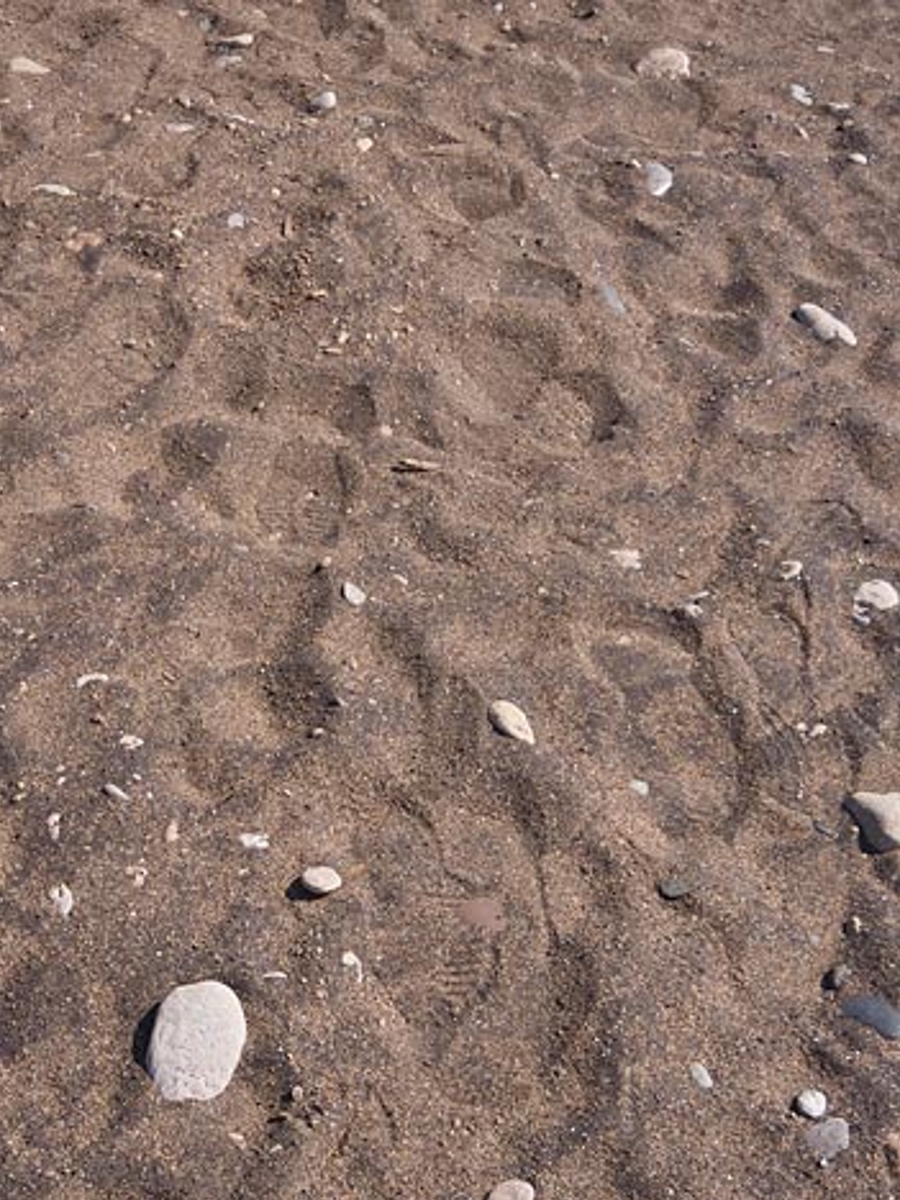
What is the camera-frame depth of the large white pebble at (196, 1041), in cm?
249.6
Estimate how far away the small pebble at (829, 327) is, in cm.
387.3
